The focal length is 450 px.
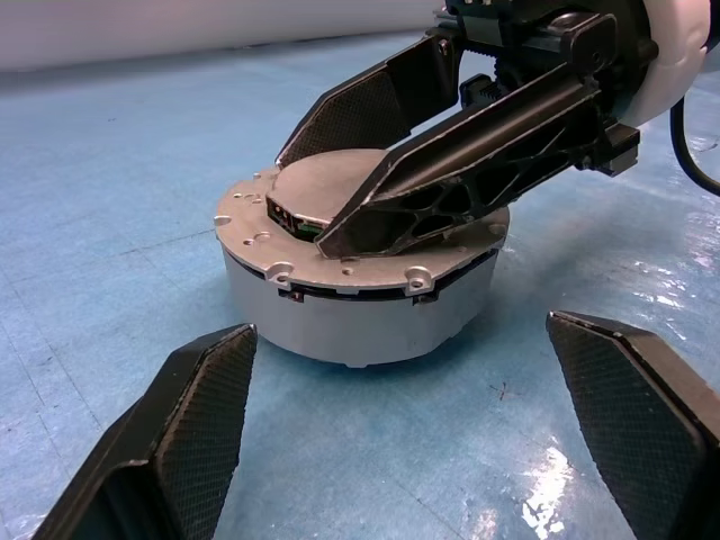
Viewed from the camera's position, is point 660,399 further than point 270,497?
No

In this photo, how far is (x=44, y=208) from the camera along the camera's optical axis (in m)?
0.202

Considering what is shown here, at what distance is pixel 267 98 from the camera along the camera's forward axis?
0.351m

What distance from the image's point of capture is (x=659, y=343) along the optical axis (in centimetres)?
7.6

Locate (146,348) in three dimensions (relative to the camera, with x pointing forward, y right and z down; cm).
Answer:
(13.6, -6.6, 2.3)

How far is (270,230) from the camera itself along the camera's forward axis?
12.7cm

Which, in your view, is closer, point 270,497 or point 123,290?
point 270,497

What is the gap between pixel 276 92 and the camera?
368 millimetres

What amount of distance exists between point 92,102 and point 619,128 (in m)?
0.356

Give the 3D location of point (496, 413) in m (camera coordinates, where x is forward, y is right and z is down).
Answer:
(0.121, 0.037, 0.039)

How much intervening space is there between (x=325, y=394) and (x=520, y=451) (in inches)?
2.09

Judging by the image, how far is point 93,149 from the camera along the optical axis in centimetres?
25.9

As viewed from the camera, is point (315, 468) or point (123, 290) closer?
point (315, 468)

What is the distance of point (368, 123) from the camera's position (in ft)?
0.528

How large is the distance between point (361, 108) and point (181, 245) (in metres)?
0.091

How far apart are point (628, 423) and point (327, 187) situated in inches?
3.73

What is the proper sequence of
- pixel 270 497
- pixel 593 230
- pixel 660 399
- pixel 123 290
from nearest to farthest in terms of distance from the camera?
pixel 660 399, pixel 270 497, pixel 123 290, pixel 593 230

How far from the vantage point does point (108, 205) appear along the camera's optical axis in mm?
206

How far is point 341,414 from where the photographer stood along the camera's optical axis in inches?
4.69

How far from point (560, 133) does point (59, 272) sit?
17.4 centimetres

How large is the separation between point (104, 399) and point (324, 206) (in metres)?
0.080

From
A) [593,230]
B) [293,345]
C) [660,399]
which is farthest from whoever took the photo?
[593,230]

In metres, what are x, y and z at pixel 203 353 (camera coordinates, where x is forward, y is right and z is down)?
(0.079, -0.028, 0.014)
